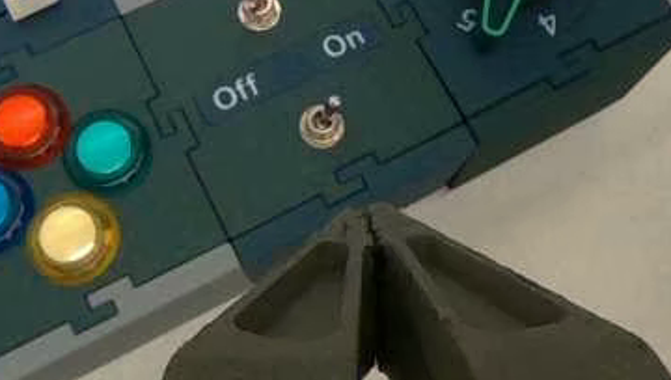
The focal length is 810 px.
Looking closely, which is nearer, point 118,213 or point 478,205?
point 118,213

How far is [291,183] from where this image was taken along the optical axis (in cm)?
30.1

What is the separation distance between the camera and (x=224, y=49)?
310mm

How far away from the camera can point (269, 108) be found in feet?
1.004

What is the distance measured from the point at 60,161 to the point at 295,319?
0.227 meters

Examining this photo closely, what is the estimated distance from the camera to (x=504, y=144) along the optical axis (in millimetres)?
340

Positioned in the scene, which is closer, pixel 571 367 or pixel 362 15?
pixel 571 367

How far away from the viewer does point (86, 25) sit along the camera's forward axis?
0.310 meters

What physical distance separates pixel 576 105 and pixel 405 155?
0.288 ft

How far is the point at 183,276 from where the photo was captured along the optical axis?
11.51 inches

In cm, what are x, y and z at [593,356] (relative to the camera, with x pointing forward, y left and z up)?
(8.4, -2.6, -1.7)

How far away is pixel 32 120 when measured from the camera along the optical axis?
29.3cm

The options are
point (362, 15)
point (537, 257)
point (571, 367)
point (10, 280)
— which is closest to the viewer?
point (571, 367)

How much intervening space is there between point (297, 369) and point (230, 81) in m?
0.235

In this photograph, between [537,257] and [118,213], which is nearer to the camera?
[118,213]

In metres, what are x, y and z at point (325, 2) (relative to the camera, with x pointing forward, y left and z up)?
(0.316, 0.004, 0.075)

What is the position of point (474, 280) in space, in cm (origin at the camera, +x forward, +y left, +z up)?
(10.5, -1.8, -1.1)

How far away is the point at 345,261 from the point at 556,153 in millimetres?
306

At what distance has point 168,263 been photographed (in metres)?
0.293

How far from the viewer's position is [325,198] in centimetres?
30.0

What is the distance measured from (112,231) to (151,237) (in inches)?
0.55

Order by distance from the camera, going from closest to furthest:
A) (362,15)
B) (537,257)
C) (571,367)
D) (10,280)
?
1. (571,367)
2. (10,280)
3. (362,15)
4. (537,257)
